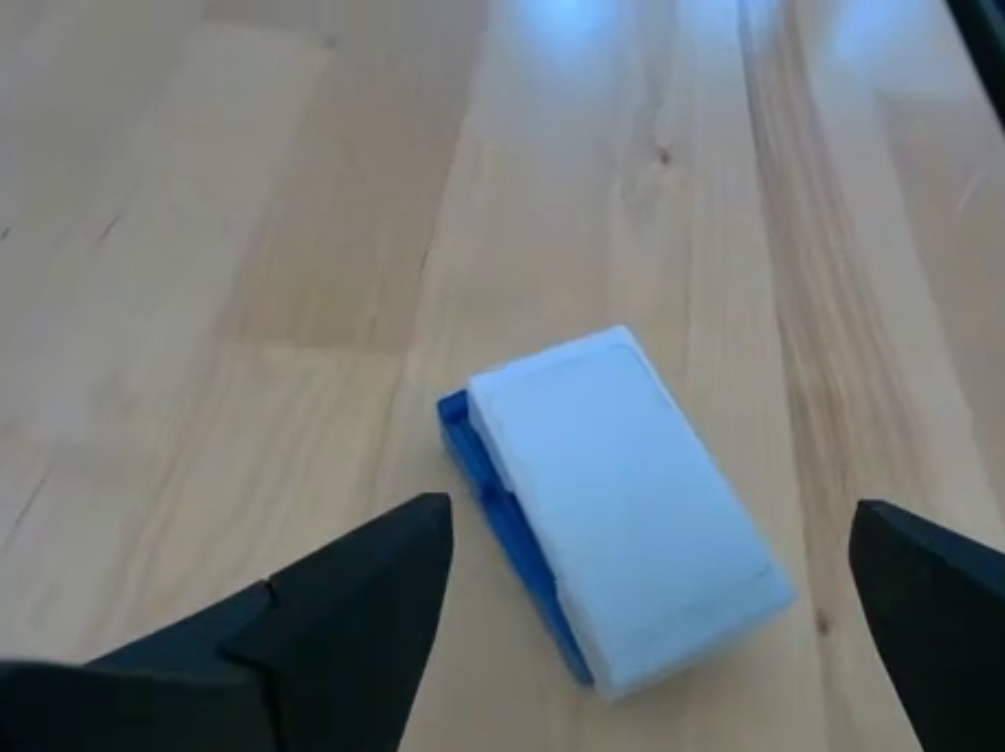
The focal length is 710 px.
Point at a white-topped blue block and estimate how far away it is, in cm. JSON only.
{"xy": [671, 581], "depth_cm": 11.6}
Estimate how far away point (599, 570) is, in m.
0.116
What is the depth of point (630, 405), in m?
0.134
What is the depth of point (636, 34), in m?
0.267
